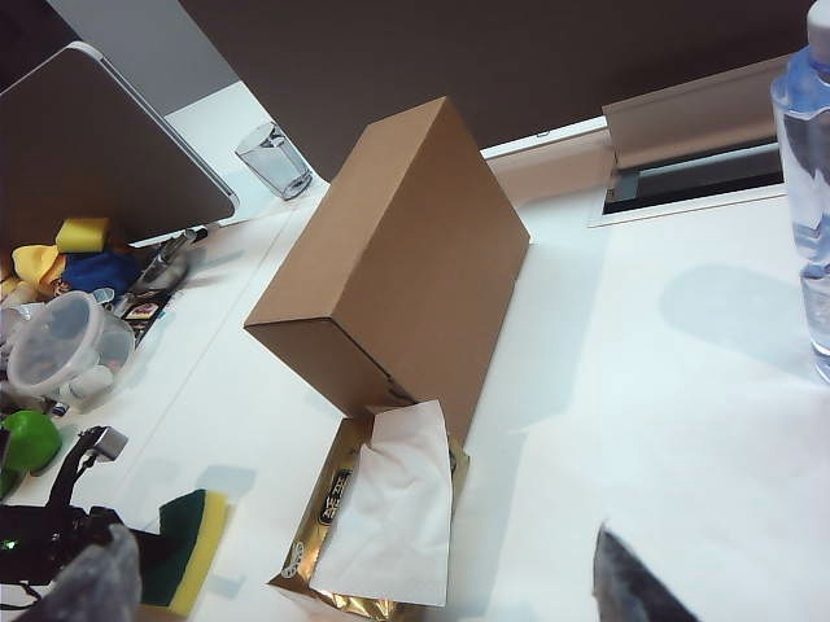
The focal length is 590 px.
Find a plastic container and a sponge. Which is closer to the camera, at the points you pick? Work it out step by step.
Plastic container: at (68, 357), depth ≈ 90.4 cm
Sponge: at (82, 233), depth ≈ 105.1 cm
Comparison: 90.4 < 105.1
Answer: plastic container
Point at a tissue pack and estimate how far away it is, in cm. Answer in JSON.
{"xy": [355, 430], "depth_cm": 45.9}
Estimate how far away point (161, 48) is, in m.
2.106
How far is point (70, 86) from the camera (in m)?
0.837
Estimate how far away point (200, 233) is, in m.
1.073
